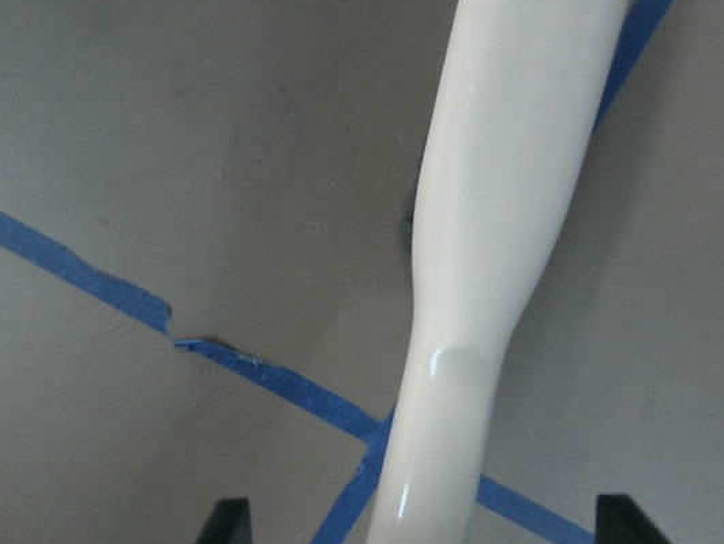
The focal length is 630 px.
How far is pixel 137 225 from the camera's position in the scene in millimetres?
204

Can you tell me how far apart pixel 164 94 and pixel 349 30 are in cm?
6.1

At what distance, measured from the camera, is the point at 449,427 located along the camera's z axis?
0.152m

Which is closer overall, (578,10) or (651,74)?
(578,10)

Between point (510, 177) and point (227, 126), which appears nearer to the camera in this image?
point (510, 177)

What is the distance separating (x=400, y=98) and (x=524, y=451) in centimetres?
12.5

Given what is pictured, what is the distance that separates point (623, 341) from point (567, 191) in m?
0.081

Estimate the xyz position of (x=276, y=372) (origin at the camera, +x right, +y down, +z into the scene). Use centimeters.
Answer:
(-2.9, 3.4, 21.1)

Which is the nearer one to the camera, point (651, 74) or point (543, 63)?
point (543, 63)

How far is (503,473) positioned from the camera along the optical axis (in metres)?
0.217

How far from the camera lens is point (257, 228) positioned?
0.671 ft

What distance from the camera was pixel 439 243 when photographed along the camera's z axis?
0.155 metres

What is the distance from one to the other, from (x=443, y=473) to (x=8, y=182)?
160mm

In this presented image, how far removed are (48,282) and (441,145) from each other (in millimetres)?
135

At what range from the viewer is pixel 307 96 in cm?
19.9

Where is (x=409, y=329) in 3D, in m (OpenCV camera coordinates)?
(0.016, 0.019, 0.209)

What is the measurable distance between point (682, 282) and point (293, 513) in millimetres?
153

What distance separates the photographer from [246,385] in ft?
0.694

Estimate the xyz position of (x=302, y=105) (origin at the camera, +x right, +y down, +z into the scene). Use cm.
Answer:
(-1.9, -5.2, 19.9)

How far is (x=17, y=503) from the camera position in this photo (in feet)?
0.709

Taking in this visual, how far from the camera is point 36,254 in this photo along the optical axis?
20.5 cm
